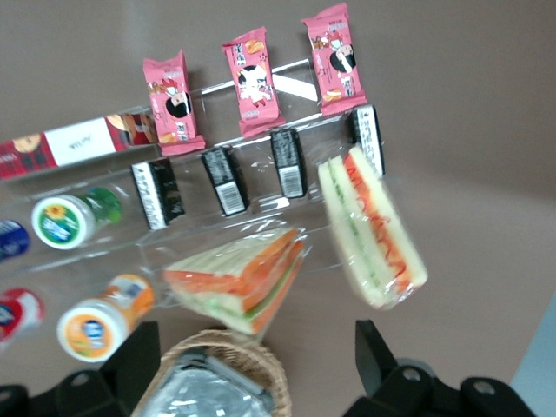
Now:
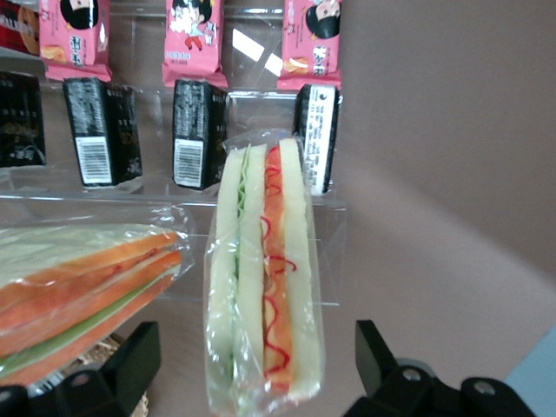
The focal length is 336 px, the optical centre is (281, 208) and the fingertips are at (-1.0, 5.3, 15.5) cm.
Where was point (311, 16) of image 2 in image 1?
[334, 59]
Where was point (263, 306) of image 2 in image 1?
[379, 246]
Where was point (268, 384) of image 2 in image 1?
[399, 281]
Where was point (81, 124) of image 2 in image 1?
[218, 178]
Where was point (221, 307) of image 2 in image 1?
[355, 252]
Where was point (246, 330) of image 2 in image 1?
[375, 259]
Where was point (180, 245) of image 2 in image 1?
[301, 236]
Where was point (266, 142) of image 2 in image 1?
[339, 154]
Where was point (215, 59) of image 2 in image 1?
[276, 108]
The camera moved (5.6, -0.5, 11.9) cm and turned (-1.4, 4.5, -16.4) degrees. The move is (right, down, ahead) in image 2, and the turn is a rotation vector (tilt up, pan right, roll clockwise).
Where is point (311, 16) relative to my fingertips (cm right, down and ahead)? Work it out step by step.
Match in image 1: (334, 59)
Lens distortion: small
With the camera's turn undone = (334, 59) rotated by (1.4, -4.5, 16.4) degrees = (349, 69)
Parallax in y = 69 - 16 = 53 px
Pixels from centre = 69 - 208 = -139 px
Depth = (focal length · move down - pixels from centre · move ahead) / parallax = (336 · (-0.5) - (-139) · 11.9) / 53 = (-168 - (-1654.1)) / 53 = 1486.1 / 53 = 28.0 cm
Right of the camera ≈ 2.5 cm
Down from the camera ≈ -16.3 cm
From the fingertips = (right, down, depth) - fingertips = (2.5, -16.3, 28.0) - (-1.0, 5.3, 15.5) = (3.5, -21.6, 12.5) cm
Would closing now pinch that exact spot? no
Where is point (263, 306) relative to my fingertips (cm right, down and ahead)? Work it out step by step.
Match in image 1: (379, 246)
Lens distortion: small
With the camera's turn undone = (379, 246) rotated by (1.4, -4.5, 16.4) degrees = (338, 259)
Parallax in x = 338 - 263 = 75 px
Pixels from centre = 338 - 281 = 57 px
Depth = (focal length · move right - pixels from centre · move ahead) / parallax = (336 · 5.6 - 57 · 11.9) / 75 = (1881.6 - 678.3) / 75 = 1203.3 / 75 = 16.0 cm
Right of the camera = (x - centre x) · depth / focal length = (263 - 281) · 16.0 / 336 = -0.9 cm
Down from the camera = (y - centre y) · depth / focal length = (306 - 208) · 16.0 / 336 = 4.7 cm
From the fingertips = (right, down, depth) - fingertips = (-0.9, 4.7, 16.0) - (-1.0, 5.3, 15.5) = (0.1, -0.6, 0.5) cm
Would closing now pinch that exact spot? maybe
